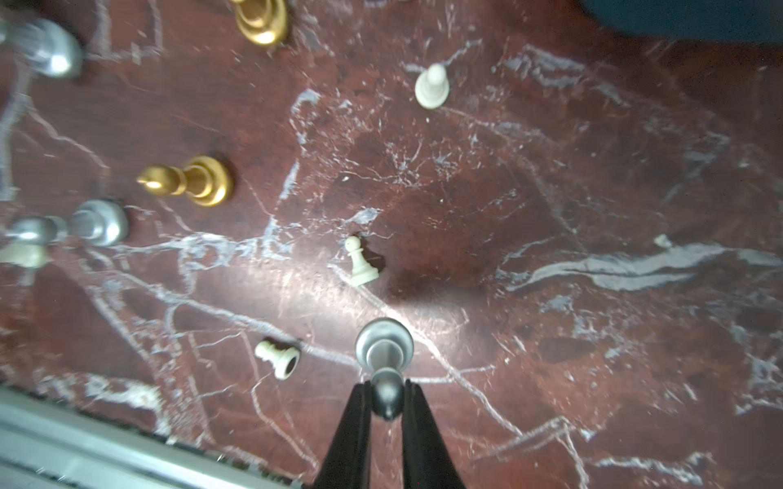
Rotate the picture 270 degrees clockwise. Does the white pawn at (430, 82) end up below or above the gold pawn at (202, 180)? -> Above
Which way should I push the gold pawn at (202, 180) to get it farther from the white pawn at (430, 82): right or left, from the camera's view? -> Left
